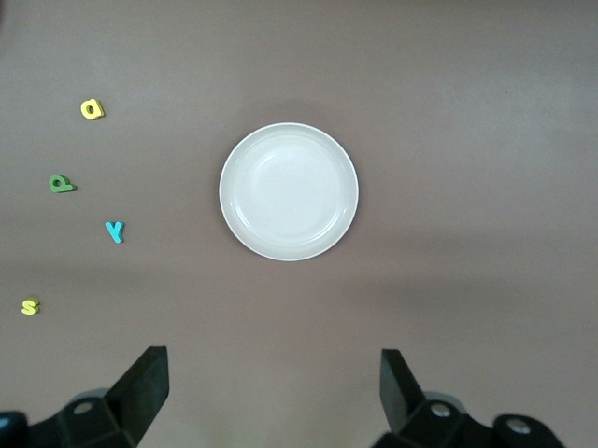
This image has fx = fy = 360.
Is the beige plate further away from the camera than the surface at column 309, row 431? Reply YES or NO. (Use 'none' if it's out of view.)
NO
